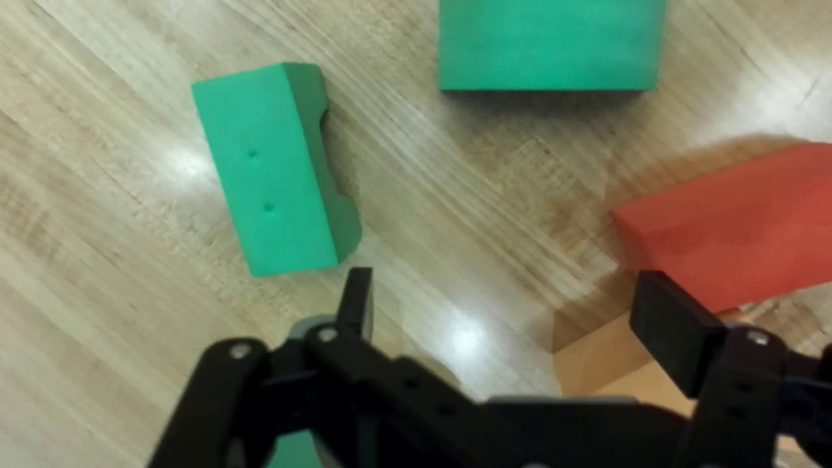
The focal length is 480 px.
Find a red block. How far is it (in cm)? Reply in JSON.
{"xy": [732, 231], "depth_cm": 15.7}
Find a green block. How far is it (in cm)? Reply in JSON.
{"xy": [261, 106], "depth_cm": 16.8}
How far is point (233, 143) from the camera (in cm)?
17.4
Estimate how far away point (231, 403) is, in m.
0.089
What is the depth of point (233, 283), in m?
0.231
